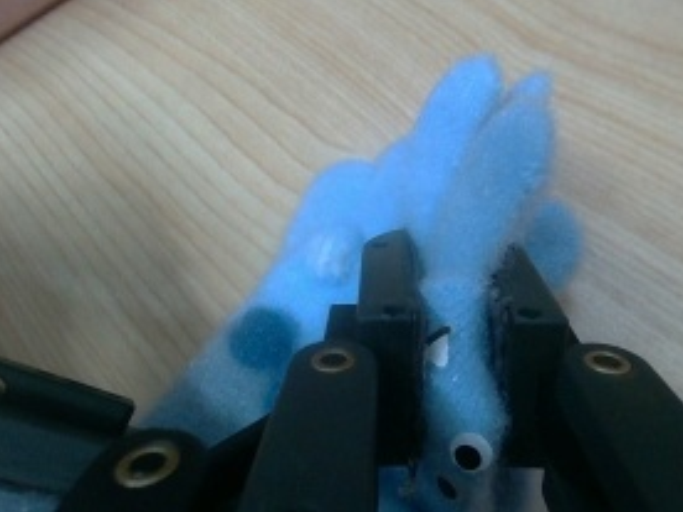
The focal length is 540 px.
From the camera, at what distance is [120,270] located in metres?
0.155

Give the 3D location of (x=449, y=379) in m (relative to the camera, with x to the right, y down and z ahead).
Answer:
(0.015, 0.018, 0.076)

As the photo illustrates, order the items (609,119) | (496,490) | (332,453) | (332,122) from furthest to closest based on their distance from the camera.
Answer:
(332,122) > (609,119) > (496,490) > (332,453)

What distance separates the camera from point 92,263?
0.159 meters

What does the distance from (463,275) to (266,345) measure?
3.6 centimetres

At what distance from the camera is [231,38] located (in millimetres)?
196

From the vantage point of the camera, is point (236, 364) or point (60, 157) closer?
point (236, 364)

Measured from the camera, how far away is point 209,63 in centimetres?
19.1

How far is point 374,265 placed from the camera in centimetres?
8.5

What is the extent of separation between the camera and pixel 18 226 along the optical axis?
6.83 inches

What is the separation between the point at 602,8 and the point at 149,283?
157 mm

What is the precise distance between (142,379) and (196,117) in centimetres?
8.7

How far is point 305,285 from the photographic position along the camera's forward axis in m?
0.096

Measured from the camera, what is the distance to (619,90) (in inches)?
5.64

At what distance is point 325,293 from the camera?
95 millimetres

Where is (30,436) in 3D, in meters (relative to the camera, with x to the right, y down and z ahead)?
(-0.042, 0.025, 0.077)

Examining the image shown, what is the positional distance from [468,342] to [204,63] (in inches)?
6.09

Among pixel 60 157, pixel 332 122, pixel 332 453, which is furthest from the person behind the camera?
pixel 60 157

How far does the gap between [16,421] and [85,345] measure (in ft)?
0.235

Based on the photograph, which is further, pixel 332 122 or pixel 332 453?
pixel 332 122

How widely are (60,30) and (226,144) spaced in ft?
0.357

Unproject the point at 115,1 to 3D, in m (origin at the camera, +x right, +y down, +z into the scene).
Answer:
(-0.092, -0.104, 0.225)
